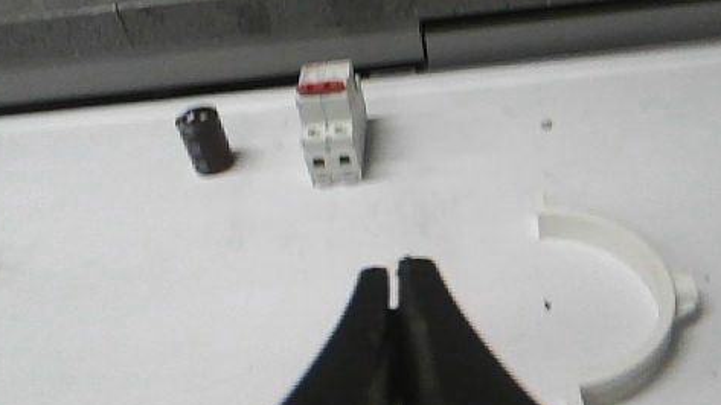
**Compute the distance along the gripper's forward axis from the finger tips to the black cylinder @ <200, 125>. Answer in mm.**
385 mm.

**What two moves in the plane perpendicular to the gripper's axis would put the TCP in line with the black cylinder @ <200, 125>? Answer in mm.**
137 mm left and 117 mm down.

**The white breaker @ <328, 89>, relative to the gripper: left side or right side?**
Left.

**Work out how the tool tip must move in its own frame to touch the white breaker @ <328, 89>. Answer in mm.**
46 mm left, 83 mm down and 364 mm forward.

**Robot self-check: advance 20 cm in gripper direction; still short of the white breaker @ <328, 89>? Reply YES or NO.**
YES.

